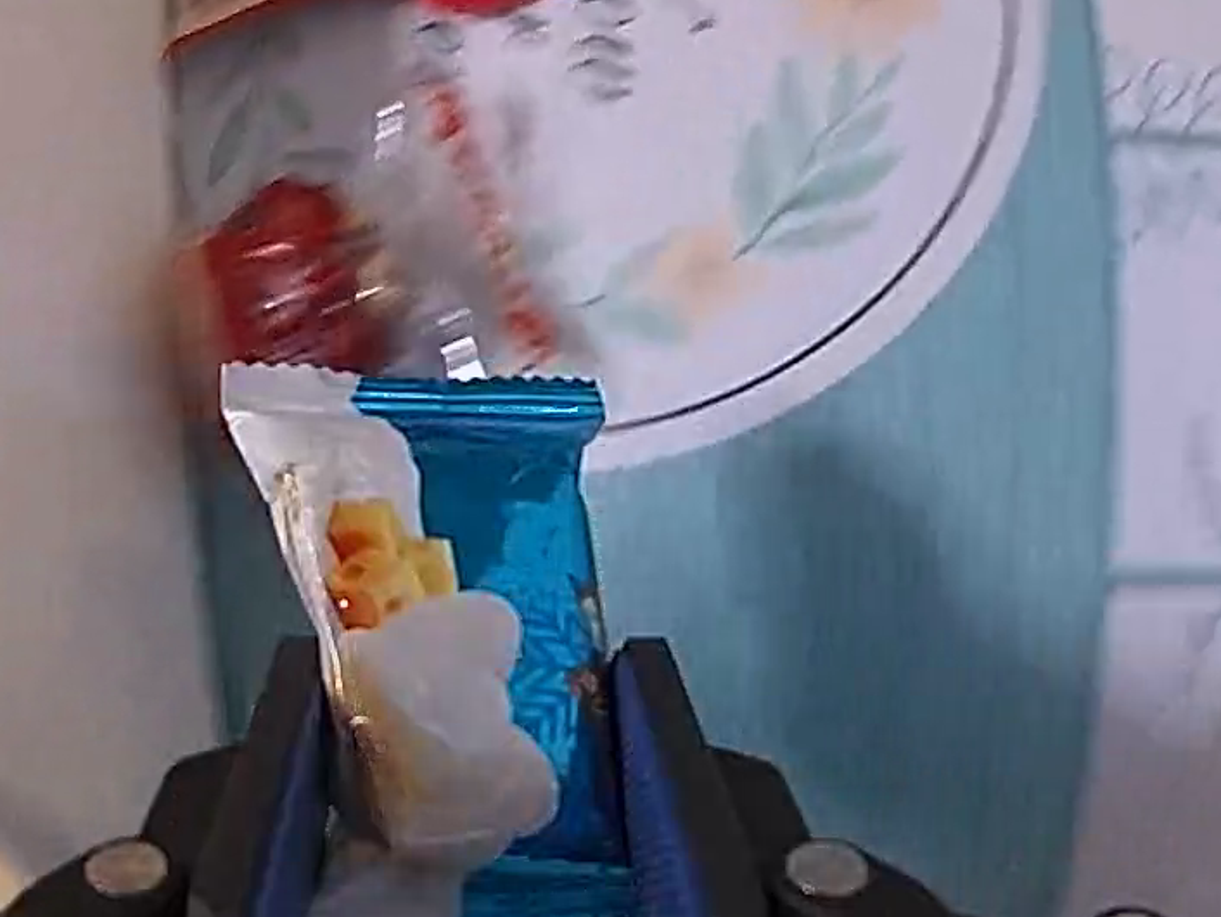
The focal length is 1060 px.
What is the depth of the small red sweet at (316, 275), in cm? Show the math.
True span ≈ 3.1 cm
Endpoints: (213, 291), (374, 267)
Apparent span = √((374 − 213)² + (291 − 267)²) = 163 px
Depth = focal length × true span ÷ apparent span = 1060 × 3.1 ÷ 163 = 20.2 cm
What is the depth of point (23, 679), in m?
0.160
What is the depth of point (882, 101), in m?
0.187
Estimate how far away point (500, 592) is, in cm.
12.5
